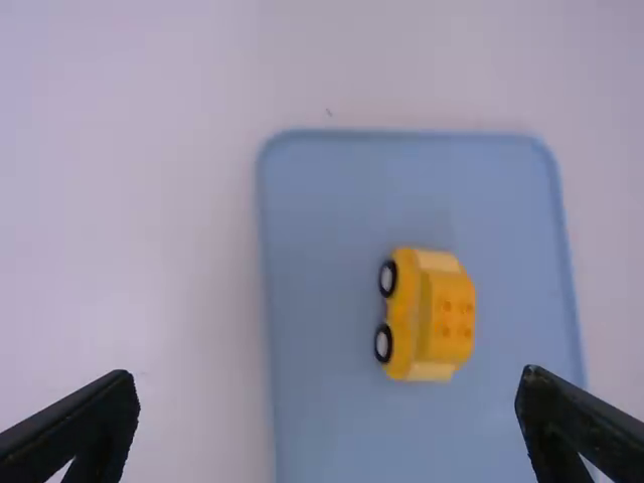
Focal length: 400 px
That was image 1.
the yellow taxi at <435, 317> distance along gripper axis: 14 cm.
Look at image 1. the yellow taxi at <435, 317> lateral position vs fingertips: Right by 7 cm.
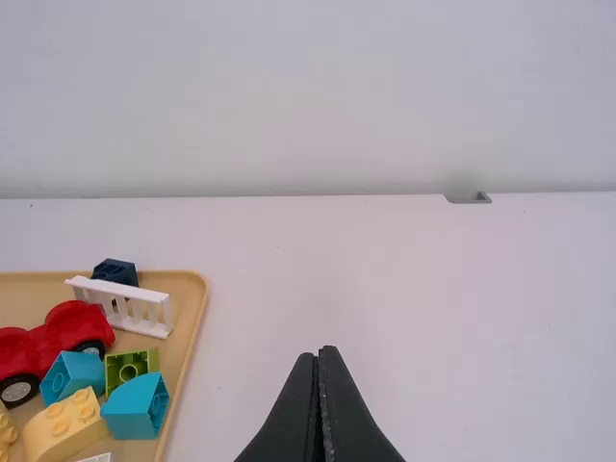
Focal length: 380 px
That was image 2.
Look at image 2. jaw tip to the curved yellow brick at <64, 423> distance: 25 cm.
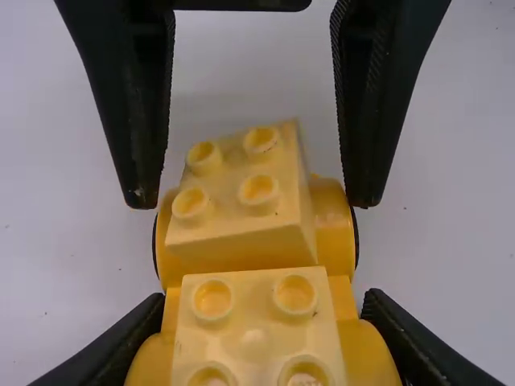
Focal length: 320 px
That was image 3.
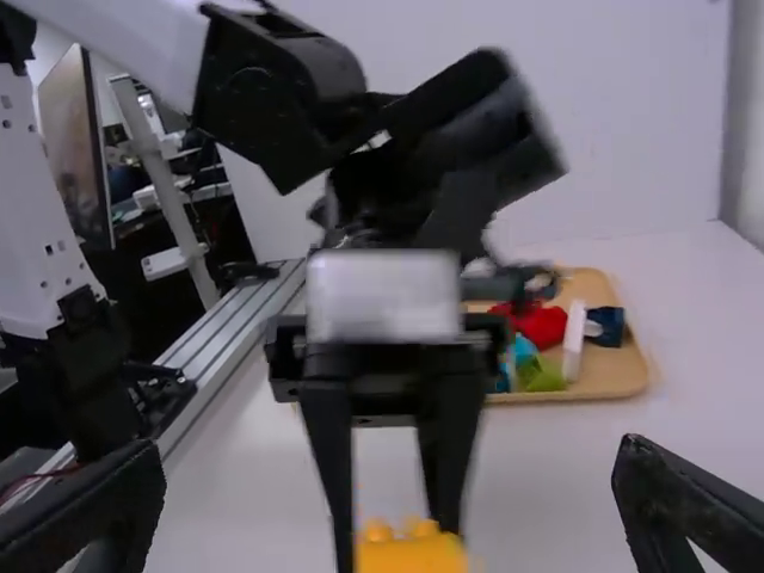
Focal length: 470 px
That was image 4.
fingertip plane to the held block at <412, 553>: 2 cm.
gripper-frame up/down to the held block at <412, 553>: Down by 6 cm.
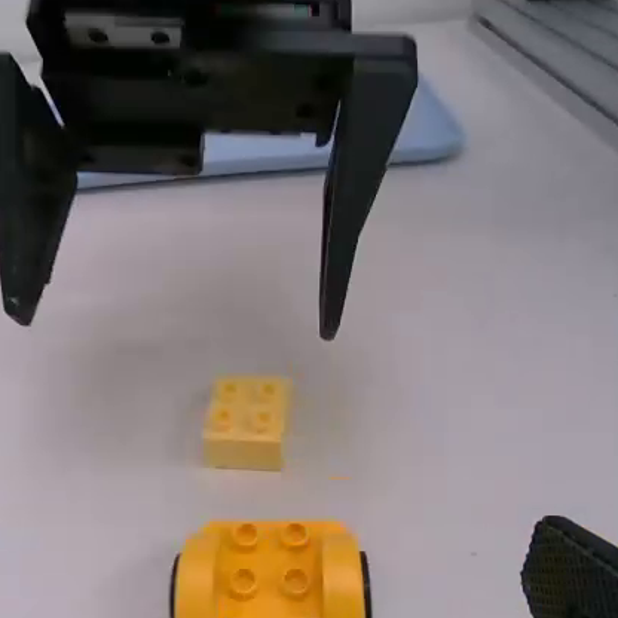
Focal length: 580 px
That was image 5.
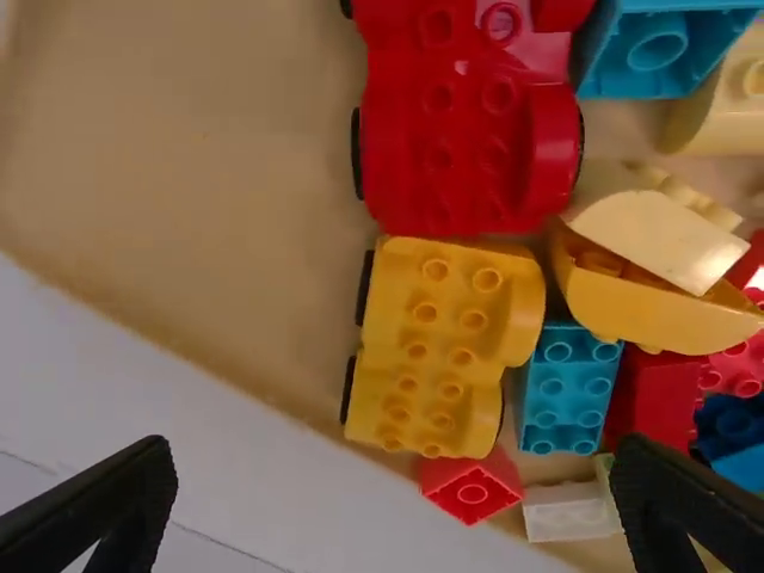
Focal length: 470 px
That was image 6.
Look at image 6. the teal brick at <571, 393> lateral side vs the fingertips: Right.
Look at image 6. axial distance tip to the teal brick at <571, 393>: 7 cm.
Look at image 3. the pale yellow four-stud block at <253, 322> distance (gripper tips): 4 cm.
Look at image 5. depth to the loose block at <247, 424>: 23 cm.
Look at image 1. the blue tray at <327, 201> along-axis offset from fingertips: 22 cm.
